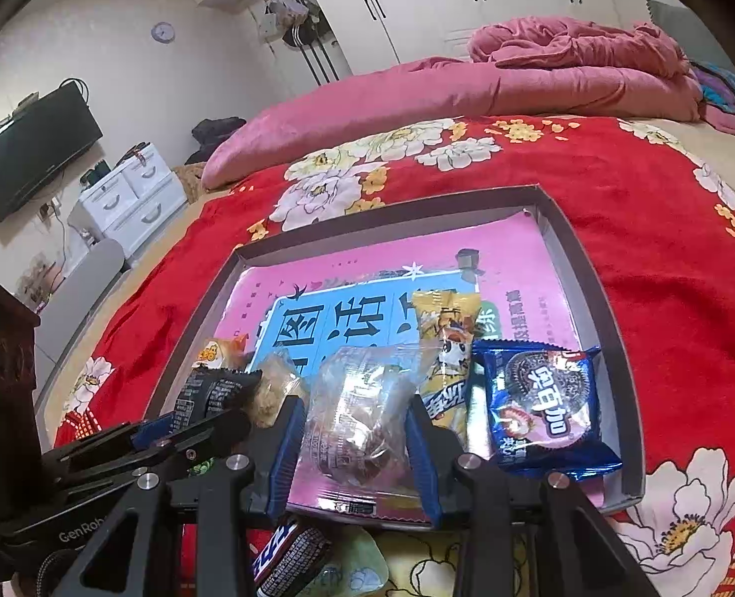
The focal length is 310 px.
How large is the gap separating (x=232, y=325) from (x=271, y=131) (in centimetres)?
54.0

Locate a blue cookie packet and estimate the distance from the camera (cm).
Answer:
(543, 409), 10.6 cm

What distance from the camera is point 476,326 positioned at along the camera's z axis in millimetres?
175

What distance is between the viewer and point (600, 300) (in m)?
0.128

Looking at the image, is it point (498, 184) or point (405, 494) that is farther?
point (498, 184)

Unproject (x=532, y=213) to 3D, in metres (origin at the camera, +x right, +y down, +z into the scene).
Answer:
(0.131, -0.069, 0.213)

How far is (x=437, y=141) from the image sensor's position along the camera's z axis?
1.260 ft

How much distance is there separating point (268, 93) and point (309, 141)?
2.819 meters

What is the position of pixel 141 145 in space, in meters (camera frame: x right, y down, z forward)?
(-1.183, -0.854, 1.157)

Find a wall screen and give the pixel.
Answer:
(33,149)

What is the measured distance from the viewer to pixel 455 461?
0.075 metres

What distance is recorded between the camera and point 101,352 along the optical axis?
31.6 cm

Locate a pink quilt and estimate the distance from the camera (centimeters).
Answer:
(458, 94), 46.5 centimeters

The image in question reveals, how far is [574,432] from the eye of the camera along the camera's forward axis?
0.092 m

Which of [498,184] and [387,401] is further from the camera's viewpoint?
[498,184]

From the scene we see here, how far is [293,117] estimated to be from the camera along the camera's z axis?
585 millimetres

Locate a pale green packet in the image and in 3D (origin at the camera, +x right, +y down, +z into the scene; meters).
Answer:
(358, 569), at (-0.002, 0.117, 0.095)

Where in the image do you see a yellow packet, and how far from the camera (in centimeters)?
(448, 354), 13.4 centimeters

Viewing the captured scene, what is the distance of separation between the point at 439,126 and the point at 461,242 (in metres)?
0.284

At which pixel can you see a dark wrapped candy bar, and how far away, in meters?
(288, 559), 0.097 meters

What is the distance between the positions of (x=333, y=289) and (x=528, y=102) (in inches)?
20.74

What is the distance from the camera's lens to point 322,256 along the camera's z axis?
0.283 m

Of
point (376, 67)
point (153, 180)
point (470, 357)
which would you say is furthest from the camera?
point (376, 67)
